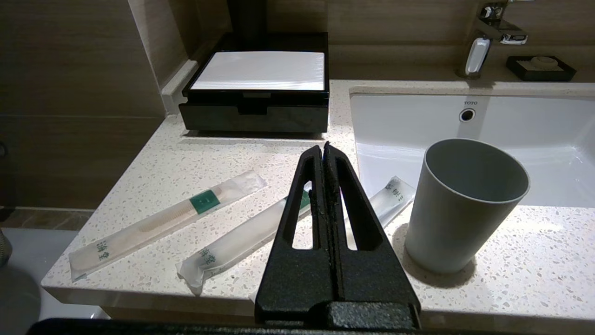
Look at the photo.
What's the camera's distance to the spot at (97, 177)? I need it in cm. 64.0 cm
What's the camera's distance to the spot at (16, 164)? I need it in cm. 63.5 cm
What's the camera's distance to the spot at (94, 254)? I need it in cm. 30.9 cm
